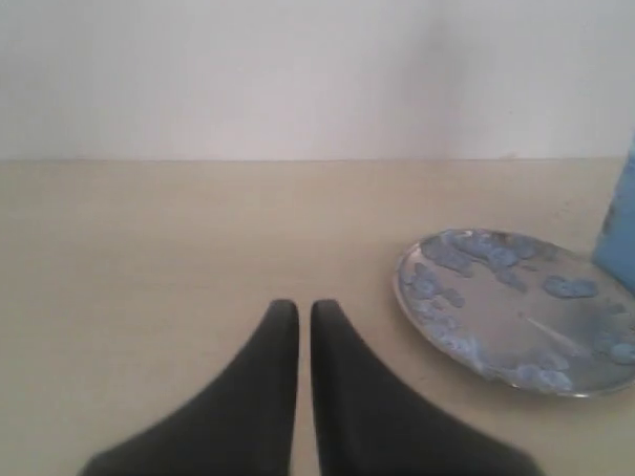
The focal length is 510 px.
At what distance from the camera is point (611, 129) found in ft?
2.227

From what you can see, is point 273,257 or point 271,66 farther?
point 271,66

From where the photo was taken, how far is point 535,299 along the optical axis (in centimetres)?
44.5

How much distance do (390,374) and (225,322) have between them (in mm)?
334

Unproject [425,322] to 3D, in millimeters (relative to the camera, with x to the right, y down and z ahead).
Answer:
(83, 65, 401)

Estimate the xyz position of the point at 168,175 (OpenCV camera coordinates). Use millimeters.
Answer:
(-175, -74, 603)

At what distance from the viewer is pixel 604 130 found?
0.679 metres

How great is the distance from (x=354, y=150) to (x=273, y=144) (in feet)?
0.339

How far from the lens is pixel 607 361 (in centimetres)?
38.2

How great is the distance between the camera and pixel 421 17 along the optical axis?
563 millimetres

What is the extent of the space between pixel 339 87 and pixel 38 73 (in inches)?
12.98

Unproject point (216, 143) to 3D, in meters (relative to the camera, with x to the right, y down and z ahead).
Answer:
(-0.123, -0.116, 0.624)

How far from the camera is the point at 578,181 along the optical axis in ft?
2.113

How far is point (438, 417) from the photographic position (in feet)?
0.215

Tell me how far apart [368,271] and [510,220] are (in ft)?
0.620

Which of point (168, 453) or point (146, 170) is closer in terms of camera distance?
point (168, 453)

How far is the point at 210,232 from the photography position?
0.505 meters

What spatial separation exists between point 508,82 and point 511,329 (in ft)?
1.127

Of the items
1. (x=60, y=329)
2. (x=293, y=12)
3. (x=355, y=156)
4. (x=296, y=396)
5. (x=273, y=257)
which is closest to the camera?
(x=296, y=396)

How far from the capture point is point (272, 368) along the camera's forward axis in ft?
0.270

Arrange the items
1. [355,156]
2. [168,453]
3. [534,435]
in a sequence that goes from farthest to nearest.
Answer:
[355,156] > [534,435] > [168,453]

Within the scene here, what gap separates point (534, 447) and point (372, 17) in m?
0.440

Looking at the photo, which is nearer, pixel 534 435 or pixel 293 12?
pixel 534 435
